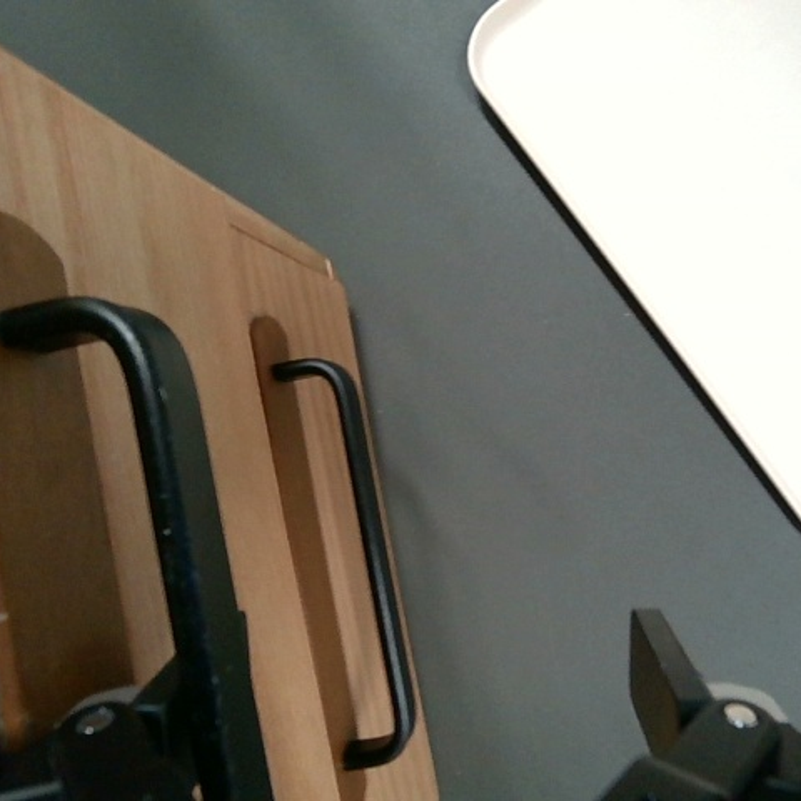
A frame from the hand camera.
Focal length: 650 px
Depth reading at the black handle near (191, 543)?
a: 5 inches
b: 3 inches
a

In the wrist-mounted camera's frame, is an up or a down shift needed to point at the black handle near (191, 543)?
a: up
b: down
a

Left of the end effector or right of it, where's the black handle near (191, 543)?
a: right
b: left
b

